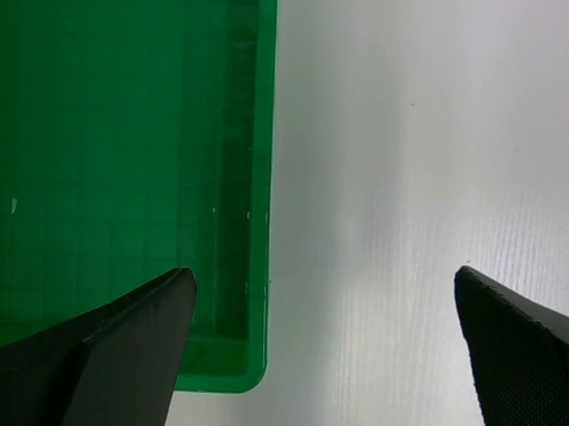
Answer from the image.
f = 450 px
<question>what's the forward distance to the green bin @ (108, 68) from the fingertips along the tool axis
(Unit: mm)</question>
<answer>The green bin @ (108, 68): 218 mm.</answer>
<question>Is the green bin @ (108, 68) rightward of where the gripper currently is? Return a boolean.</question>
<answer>False</answer>
